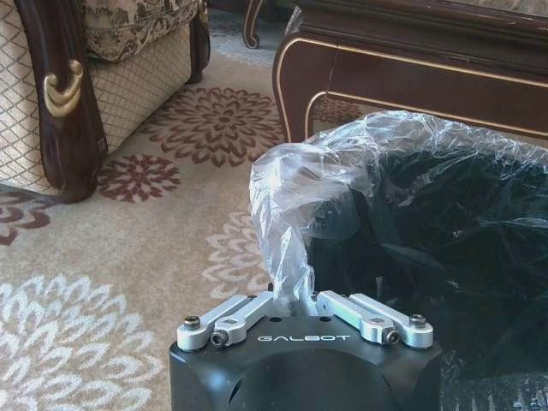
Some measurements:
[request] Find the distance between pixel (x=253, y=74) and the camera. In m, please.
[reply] 1.603 metres
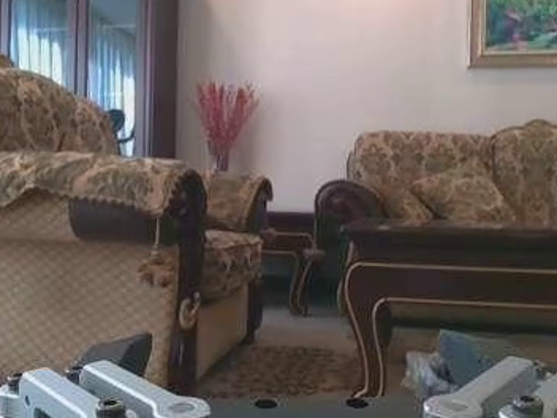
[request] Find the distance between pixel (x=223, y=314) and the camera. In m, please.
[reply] 2.046 metres
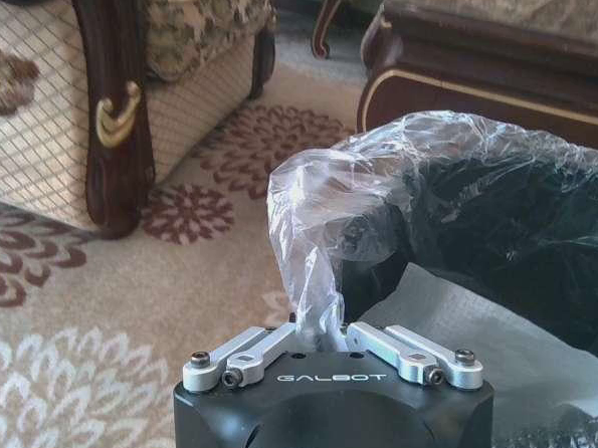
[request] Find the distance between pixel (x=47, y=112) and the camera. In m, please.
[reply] 0.634 metres
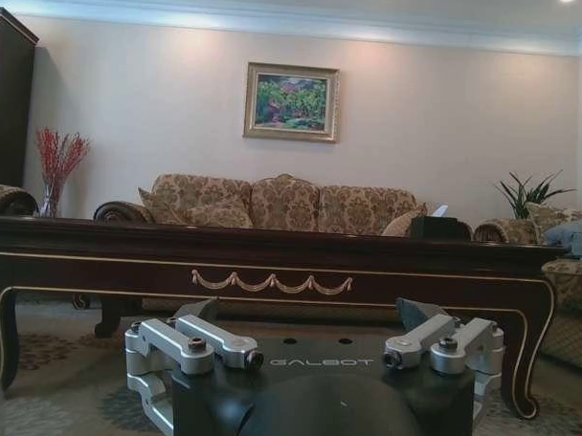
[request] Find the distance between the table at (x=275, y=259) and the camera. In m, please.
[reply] 1.061 metres
